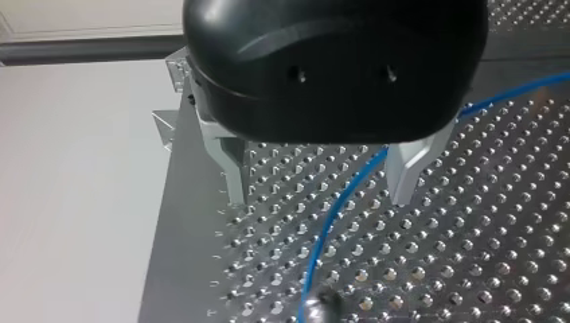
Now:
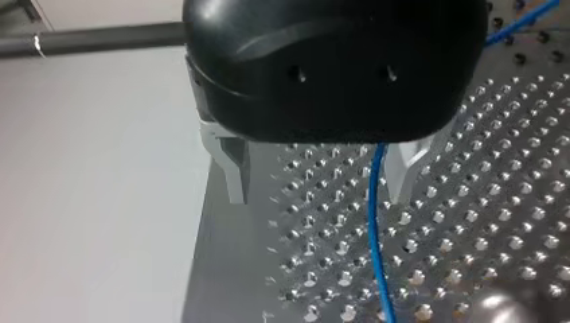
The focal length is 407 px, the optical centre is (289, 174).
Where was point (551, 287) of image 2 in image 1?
[438, 283]
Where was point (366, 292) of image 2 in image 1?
[292, 290]
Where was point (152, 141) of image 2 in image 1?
[111, 157]
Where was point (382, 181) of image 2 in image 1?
[312, 195]
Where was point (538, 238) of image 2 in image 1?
[432, 244]
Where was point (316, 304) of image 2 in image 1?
[251, 302]
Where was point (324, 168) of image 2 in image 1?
[264, 184]
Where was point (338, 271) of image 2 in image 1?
[271, 273]
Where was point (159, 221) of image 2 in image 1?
[117, 232]
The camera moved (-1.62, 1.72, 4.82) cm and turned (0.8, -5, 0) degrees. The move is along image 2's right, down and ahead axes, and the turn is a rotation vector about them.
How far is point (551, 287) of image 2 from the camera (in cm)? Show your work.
In image 1: (438, 283)
Lens distortion: small
Corrected for the turn = (438, 283) rotated by (-0.8, 5, 0) degrees = (480, 293)
Disparity in x = 480 - 551 = -71 px
Pixels from centre = 480 - 289 = 191 px
Depth = (focal length × move right - pixels from centre × move ahead) / disparity = (407 × (-1.62) - 191 × 4.82) / (-71) = (-659.34 - 920.62) / (-71) = -1579.96 / (-71) = 22.3 cm
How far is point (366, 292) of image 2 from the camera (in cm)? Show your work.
In image 1: (292, 290)
Lens distortion: small
Corrected for the turn = (292, 290) rotated by (-0.8, 5, 0) degrees = (328, 297)
Disparity in x = 328 - 366 = -38 px
Pixels from centre = 328 - 289 = 39 px
Depth = (focal length × move right - pixels from centre × move ahead) / disparity = (407 × (-1.62) - 39 × 4.82) / (-38) = (-659.34 - 187.98) / (-38) = -847.32 / (-38) = 22.3 cm
